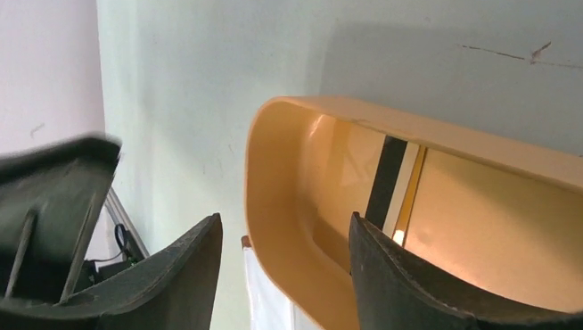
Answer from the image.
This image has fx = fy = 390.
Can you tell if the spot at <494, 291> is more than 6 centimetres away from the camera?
yes
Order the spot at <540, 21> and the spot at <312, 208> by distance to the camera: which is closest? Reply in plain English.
The spot at <540, 21> is nearer.
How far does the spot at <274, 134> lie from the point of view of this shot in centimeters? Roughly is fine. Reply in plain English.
21 centimetres from the camera.
